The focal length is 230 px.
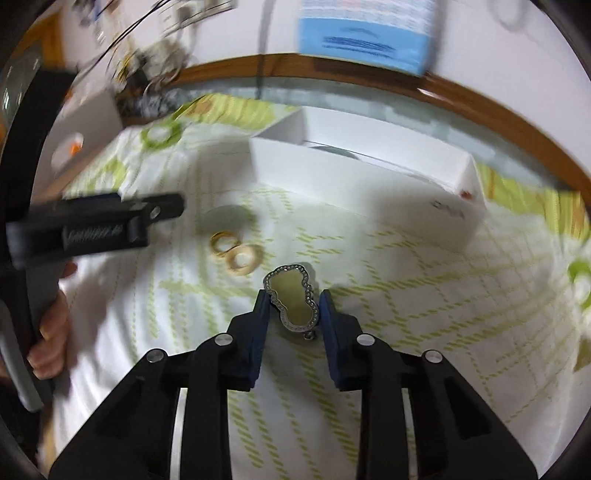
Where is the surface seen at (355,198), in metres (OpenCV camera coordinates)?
(0.045, -0.032, 0.159)

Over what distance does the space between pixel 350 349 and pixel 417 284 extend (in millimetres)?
79

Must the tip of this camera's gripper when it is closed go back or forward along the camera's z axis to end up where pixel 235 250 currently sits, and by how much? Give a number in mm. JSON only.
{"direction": "forward", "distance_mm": 23}

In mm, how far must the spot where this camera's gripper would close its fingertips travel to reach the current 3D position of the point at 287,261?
30

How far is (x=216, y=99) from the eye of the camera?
0.313m

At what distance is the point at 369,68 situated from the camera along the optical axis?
20.4 cm

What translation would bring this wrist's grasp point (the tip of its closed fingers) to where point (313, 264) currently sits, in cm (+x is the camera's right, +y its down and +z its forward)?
(1.2, -2.2, 1.3)

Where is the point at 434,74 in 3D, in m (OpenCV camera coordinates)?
(0.180, -0.213, 0.185)

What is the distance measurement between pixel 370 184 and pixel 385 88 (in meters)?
0.172

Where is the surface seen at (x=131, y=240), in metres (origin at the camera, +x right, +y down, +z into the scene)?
(-0.076, -0.001, 0.088)

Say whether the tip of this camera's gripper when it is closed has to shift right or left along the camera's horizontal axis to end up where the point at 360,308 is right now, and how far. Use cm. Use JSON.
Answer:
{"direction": "right", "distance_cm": 3.7}

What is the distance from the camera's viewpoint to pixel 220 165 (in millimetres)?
220

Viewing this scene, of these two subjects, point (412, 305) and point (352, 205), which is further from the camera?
point (352, 205)

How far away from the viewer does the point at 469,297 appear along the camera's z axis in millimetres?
116

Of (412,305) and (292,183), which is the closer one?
(412,305)

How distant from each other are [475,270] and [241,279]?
169mm

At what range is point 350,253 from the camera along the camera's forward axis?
0.147 metres

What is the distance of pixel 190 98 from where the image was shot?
0.402 meters

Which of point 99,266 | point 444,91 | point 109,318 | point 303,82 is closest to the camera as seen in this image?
point 109,318

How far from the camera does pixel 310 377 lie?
0.098 m

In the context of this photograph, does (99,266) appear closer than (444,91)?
Yes

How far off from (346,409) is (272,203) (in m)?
0.152

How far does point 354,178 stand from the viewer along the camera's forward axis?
14.8cm

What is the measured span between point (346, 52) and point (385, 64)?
44 mm

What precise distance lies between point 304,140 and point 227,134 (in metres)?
0.106

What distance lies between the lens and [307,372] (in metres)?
0.100

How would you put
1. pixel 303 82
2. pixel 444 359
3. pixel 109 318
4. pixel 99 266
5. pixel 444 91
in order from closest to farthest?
1. pixel 444 359
2. pixel 109 318
3. pixel 99 266
4. pixel 444 91
5. pixel 303 82
